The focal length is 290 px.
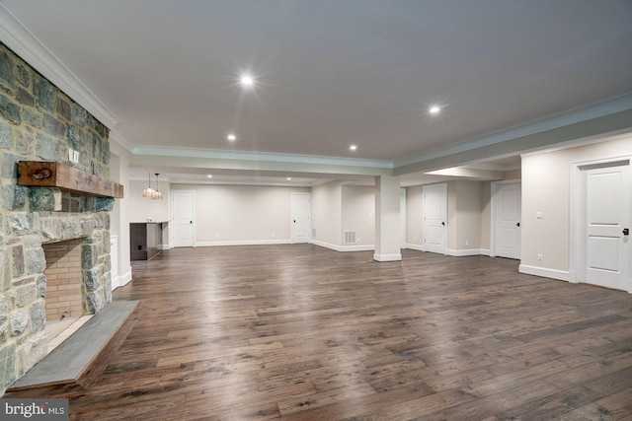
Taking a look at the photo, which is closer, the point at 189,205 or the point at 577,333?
the point at 577,333

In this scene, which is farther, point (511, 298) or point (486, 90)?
point (511, 298)

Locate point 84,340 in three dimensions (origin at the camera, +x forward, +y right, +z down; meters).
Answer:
(2.71, -2.14, 1.20)

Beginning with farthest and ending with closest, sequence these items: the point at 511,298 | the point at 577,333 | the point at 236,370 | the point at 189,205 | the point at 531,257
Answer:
1. the point at 189,205
2. the point at 531,257
3. the point at 511,298
4. the point at 577,333
5. the point at 236,370

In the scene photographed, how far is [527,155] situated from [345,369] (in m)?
5.70

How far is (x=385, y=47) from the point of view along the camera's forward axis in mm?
2184

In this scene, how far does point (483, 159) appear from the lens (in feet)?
16.0

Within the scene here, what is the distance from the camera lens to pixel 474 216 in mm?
8344

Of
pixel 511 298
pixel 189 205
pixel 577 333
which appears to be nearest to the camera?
pixel 577 333

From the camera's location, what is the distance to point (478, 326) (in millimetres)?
3133

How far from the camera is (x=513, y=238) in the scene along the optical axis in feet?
24.9

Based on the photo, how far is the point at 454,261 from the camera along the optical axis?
23.6 ft

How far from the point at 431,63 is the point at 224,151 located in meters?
4.21

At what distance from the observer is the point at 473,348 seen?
264cm

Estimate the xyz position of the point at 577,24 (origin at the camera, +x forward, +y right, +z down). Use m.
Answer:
(1.91, 1.70, -1.22)

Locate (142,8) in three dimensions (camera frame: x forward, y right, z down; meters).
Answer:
(1.76, -1.04, -1.21)

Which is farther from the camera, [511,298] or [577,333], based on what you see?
[511,298]

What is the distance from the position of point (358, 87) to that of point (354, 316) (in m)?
2.52

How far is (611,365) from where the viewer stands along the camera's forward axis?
7.72 ft

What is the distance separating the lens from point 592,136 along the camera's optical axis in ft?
11.4

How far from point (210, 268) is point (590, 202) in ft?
23.5

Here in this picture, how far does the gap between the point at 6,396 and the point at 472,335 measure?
3720 mm

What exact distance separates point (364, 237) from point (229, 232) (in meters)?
4.81
